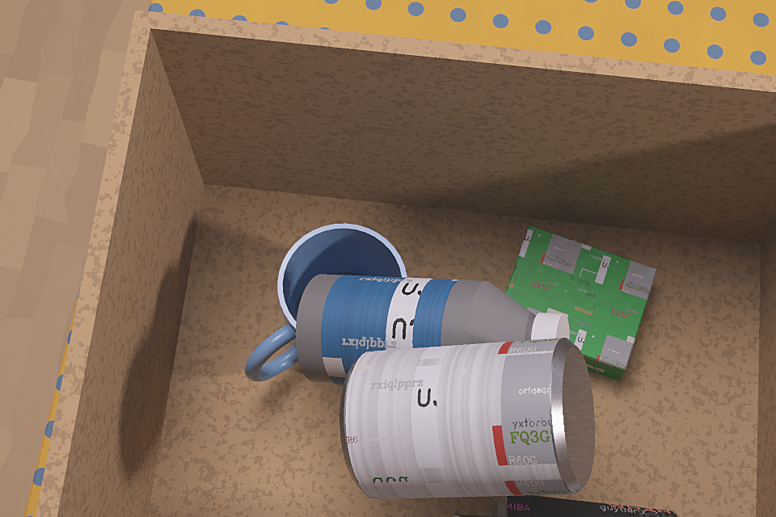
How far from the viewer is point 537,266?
2.706ft

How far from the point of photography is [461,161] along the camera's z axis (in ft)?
2.59

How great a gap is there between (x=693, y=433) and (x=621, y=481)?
0.189 ft

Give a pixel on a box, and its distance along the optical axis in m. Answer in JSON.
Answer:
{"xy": [584, 295], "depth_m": 0.819}

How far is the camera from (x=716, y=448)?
0.82 m

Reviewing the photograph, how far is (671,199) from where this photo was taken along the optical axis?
0.81 metres

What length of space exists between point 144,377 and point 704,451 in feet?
1.17

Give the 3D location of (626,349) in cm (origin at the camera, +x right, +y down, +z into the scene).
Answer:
(15.1, 5.8, 80.7)

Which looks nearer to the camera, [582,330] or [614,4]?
[582,330]

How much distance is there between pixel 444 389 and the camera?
59.6 cm

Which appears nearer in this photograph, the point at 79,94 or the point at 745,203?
the point at 745,203

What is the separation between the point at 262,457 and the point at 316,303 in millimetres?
166

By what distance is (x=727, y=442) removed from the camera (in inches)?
32.22

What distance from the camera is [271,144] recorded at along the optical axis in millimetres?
795

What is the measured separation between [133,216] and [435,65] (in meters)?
0.18

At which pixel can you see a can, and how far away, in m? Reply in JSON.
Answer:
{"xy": [469, 420], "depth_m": 0.587}

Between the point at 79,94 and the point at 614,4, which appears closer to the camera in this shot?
the point at 614,4

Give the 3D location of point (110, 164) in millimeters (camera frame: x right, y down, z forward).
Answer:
(-140, -47, 642)

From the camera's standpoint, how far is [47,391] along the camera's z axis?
1.54 meters
